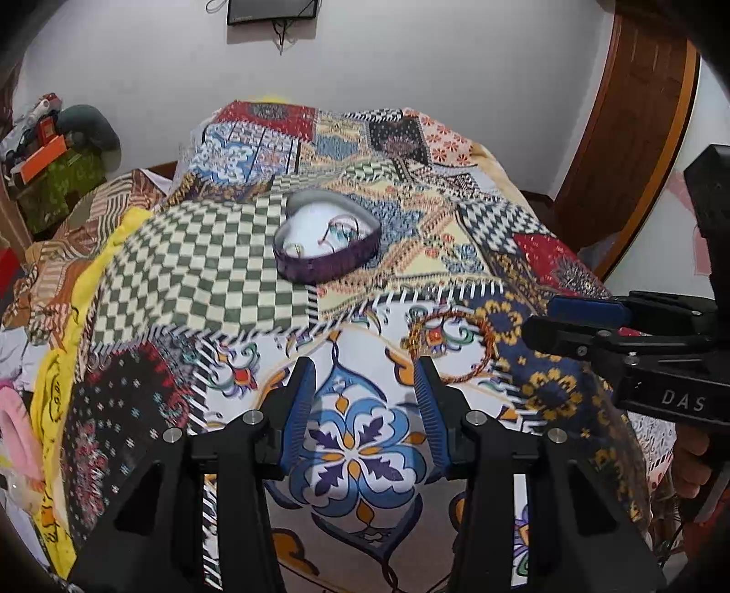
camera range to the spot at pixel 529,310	8.0 in
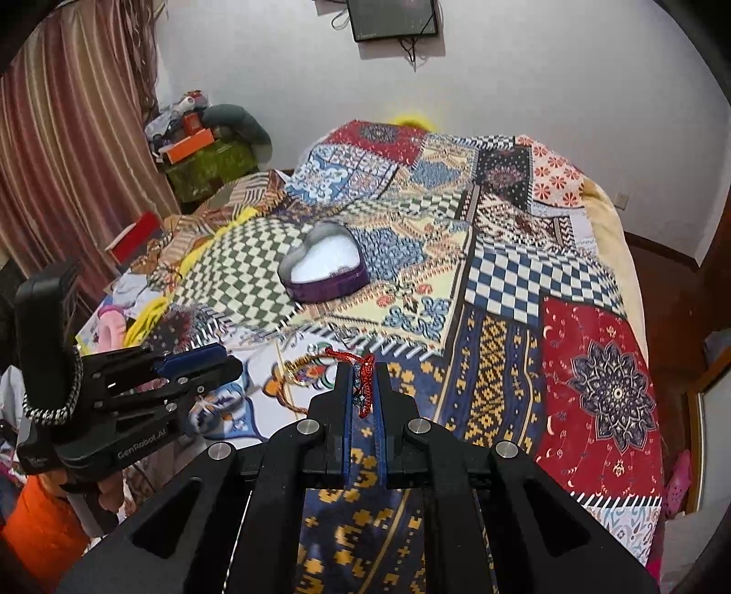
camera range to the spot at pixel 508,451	2.4 in
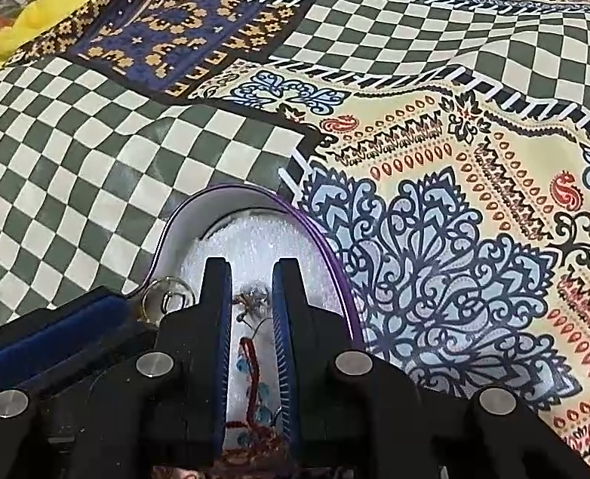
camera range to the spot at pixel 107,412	2.6 in
